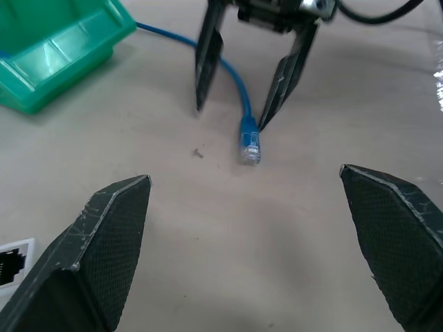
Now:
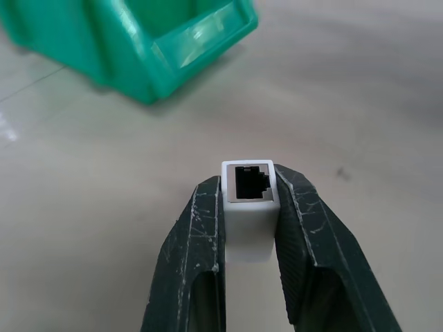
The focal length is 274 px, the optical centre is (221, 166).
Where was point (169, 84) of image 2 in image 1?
[31, 95]
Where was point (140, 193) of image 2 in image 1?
[4, 195]
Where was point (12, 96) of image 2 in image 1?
out of view
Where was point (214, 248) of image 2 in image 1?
on the gripper
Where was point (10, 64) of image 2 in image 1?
out of view
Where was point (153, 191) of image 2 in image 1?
[15, 192]
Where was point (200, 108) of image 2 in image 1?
[79, 112]
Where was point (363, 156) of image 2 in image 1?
[218, 137]
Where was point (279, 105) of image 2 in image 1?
[155, 99]
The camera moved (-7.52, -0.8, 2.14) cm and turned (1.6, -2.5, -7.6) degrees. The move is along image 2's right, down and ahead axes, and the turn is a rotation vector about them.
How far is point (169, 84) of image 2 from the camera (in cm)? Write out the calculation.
In image 1: (31, 95)
Lens distortion: small
With the camera's turn undone = (31, 95) rotated by (-1.6, 2.5, 7.6) degrees = (60, 82)
Parallax in x = 60 - 169 = -109 px
Pixels from centre = 60 - 221 = -161 px
Depth = (focal length · move right - pixels from centre · move ahead) / parallax = (274 · (-7.52) - (-161) · 2.14) / (-109) = (-2060.48 - (-344.54)) / (-109) = -1715.94 / (-109) = 15.7 cm
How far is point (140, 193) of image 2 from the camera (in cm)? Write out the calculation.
In image 1: (4, 195)
Lens distortion: too large to triangulate
Estimated depth ≈ 13.0 cm
